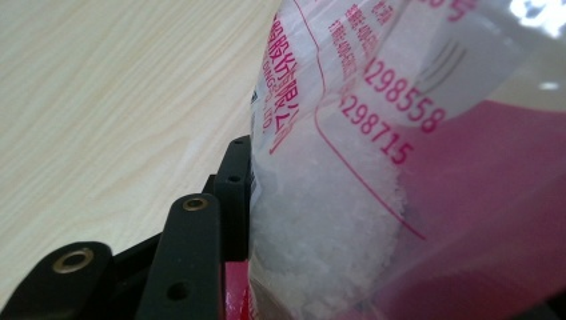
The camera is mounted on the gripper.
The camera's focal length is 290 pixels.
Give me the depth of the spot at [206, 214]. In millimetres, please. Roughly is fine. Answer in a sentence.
The distance between the lens and the spot at [206, 214] is 68 millimetres.

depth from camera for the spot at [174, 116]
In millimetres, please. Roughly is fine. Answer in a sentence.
Relative to the camera, the spot at [174, 116] sits at a depth of 200 millimetres.

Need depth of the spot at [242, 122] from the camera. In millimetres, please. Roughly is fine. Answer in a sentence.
The spot at [242, 122] appears at a camera distance of 194 millimetres.

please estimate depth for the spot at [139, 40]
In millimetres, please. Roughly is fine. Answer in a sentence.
The depth of the spot at [139, 40] is 233 millimetres.

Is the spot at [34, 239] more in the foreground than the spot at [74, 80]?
Yes.

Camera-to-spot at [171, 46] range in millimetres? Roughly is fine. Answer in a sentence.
Relative to the camera, the spot at [171, 46] sits at a depth of 228 millimetres.

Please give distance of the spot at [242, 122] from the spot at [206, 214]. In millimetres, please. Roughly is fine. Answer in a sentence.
The distance from the spot at [242, 122] to the spot at [206, 214] is 132 millimetres.

